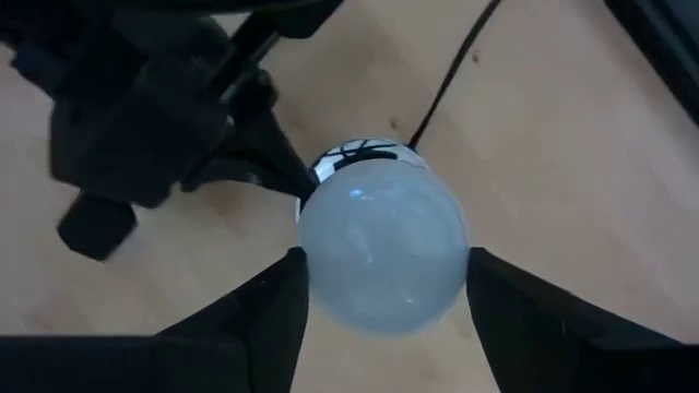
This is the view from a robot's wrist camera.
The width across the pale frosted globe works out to 48 mm.
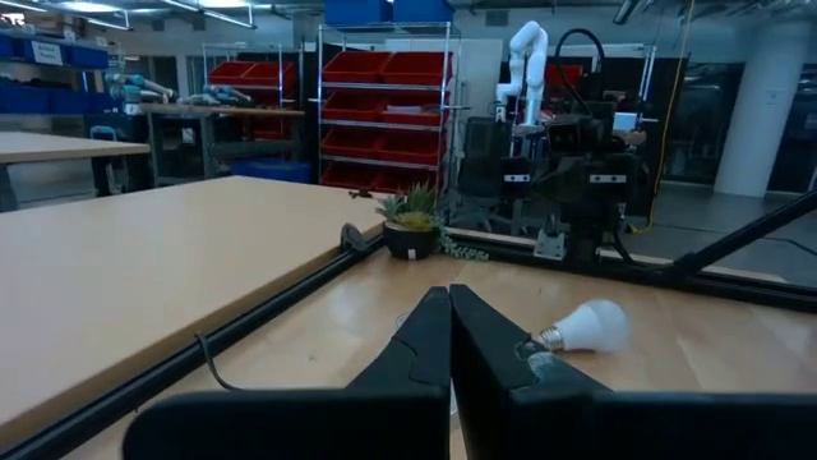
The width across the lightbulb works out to 51 mm.
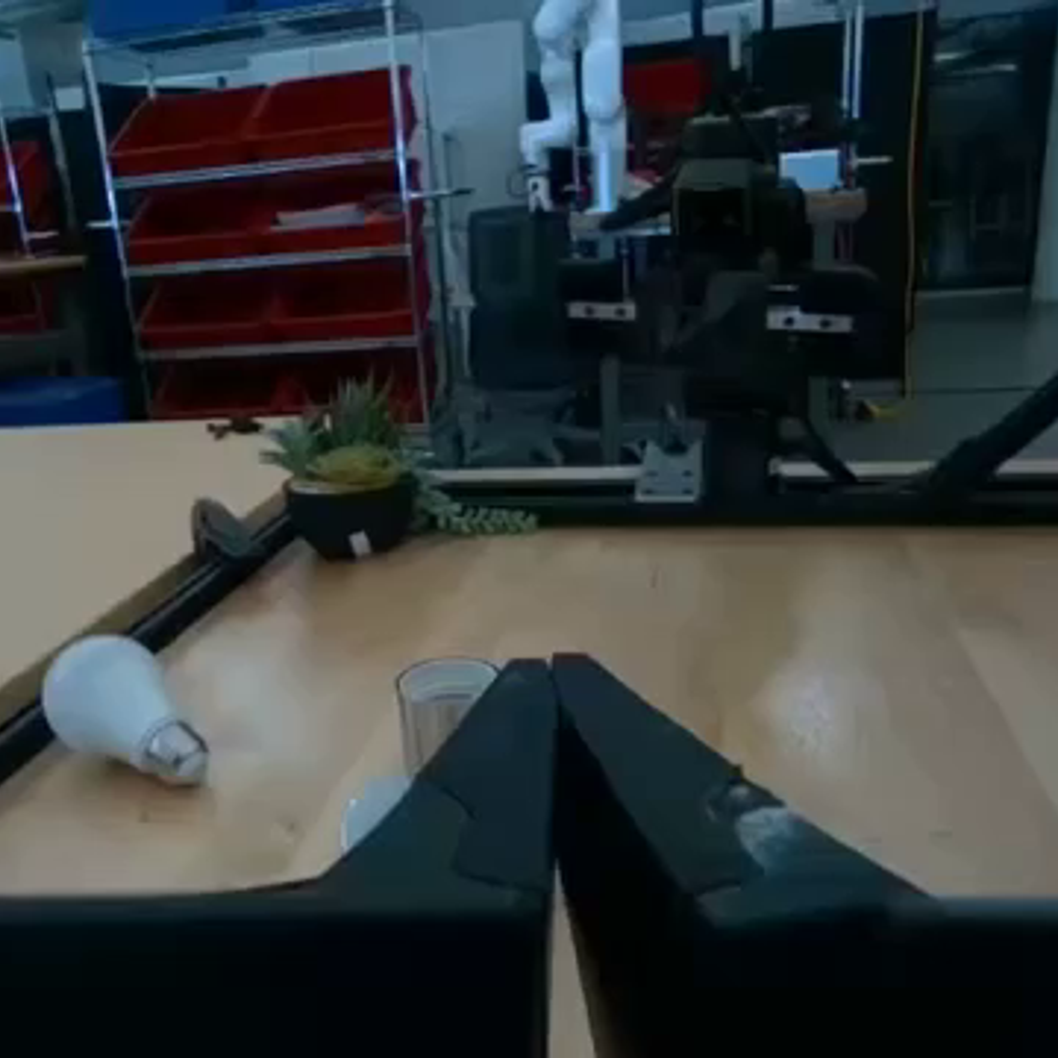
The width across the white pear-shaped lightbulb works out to 73 mm.
